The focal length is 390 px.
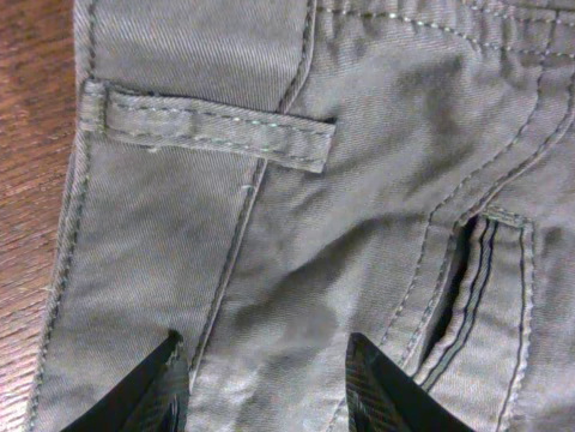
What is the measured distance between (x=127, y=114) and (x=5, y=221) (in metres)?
0.039

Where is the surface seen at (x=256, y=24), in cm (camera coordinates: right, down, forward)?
(-0.7, -4.3, 8.7)

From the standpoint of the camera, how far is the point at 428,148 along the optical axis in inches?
4.19

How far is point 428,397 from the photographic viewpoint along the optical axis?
6.5cm

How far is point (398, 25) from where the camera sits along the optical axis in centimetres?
9.5

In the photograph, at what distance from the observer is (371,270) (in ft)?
0.364

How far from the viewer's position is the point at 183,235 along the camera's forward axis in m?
0.096

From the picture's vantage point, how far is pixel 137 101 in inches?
3.28

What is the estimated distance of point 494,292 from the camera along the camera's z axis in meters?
0.122

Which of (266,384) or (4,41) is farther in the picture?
(266,384)

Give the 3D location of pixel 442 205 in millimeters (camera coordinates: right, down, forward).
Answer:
(44, -3, 114)

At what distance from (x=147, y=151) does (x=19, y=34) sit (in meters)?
0.035

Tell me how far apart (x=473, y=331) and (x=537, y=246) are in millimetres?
33

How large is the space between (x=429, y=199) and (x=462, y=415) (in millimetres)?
74

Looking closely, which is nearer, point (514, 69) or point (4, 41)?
point (4, 41)

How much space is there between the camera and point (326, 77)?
9.4cm
